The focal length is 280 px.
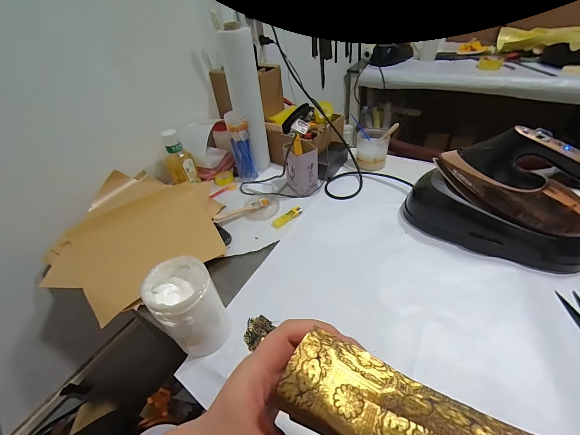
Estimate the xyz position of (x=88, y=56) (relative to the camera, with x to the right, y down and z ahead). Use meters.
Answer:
(-0.369, -0.295, 0.504)

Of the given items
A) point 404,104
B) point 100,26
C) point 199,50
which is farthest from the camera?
point 404,104

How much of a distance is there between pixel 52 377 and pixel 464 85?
1852 millimetres

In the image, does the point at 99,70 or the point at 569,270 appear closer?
the point at 569,270

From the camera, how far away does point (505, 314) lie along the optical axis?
1.364 feet

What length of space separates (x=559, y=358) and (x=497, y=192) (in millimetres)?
257

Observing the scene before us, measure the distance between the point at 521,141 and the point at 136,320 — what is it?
40.42 inches

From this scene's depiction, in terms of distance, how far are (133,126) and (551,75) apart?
5.410ft

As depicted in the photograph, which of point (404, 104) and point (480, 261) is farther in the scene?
point (404, 104)

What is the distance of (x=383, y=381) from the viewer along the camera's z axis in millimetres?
155

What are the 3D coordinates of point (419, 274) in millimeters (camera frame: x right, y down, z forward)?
(226, 100, 482)

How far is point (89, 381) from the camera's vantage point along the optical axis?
771mm

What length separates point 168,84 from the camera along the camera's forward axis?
28.45 inches

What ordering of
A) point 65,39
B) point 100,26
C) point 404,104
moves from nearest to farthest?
point 65,39, point 100,26, point 404,104

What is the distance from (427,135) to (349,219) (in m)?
1.740

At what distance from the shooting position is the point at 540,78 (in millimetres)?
1185

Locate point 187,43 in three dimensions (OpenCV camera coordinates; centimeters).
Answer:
(-27.1, -46.0, 72.6)

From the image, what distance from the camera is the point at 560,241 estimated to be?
1.542ft

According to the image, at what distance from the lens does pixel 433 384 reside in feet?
1.179

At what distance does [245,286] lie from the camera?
1.657 feet

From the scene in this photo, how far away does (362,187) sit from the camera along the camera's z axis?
2.243ft

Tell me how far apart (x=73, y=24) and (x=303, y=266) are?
22.79 inches

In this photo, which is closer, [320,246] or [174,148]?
[320,246]
